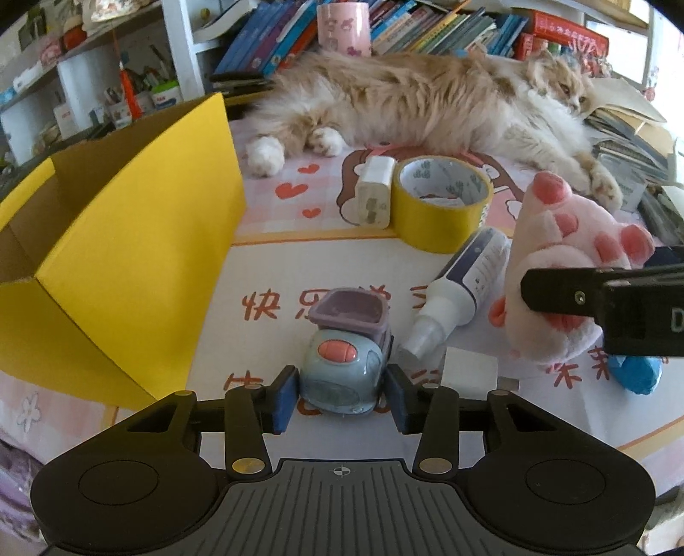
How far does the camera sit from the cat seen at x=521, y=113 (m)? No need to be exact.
The range from the camera to the cat seen at x=521, y=113 is 0.31 metres.
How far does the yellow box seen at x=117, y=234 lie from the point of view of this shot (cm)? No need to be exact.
In camera coordinates, the yellow box seen at x=117, y=234 has a depth of 11 centimetres.
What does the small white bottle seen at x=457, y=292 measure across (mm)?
The estimated width of the small white bottle seen at x=457, y=292 is 29 millimetres.
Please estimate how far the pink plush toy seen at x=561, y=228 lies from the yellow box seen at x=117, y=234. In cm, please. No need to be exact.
Between the pink plush toy seen at x=561, y=228 and the yellow box seen at x=117, y=234, the distance is 20 centimetres.
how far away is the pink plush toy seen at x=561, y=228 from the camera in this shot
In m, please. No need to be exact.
From the viewpoint of this photo, the pink plush toy seen at x=561, y=228 is 0.13 metres away.
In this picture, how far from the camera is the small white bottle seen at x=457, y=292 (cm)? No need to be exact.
The small white bottle seen at x=457, y=292 lies at roughly 17 centimetres from the camera.
